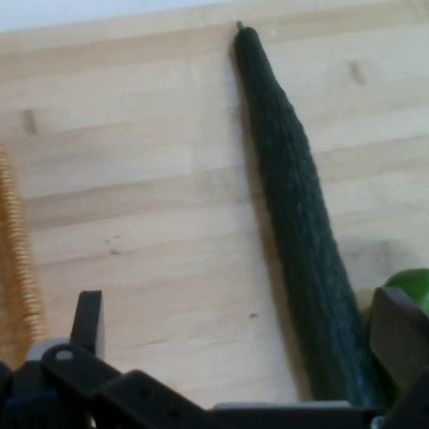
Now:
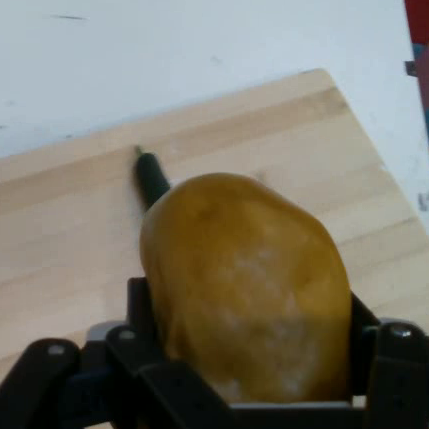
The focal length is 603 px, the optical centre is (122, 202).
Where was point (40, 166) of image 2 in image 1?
[145, 30]
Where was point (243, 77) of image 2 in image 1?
out of view
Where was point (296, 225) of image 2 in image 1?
moved
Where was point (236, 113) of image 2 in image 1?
[338, 6]
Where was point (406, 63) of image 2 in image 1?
out of view
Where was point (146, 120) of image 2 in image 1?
[250, 1]
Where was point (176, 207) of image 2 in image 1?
moved
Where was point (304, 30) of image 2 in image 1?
out of view
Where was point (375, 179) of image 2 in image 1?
out of view
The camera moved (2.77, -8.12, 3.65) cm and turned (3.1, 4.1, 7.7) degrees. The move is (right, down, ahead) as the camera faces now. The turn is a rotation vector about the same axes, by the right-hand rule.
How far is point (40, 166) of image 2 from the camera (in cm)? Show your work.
Same point in image 1: (145, 30)
Lens distortion: small
With the camera's turn undone = (145, 30) rotated by (-3.1, -4.1, -7.7) degrees = (81, 66)
Parallax in y = 66 - 166 = -100 px
Pixels from centre = 66 - 202 = -136 px
Depth = (focal length · move down - pixels from centre · move ahead) / parallax = (603 · (-8.12) - (-136) · 3.65) / (-100) = (-4896.36 - (-496.4)) / (-100) = -4399.96 / (-100) = 44.0 cm
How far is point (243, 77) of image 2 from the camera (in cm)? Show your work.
Same point in image 1: out of view, so can't triangulate
Depth ≈ 51.2 cm
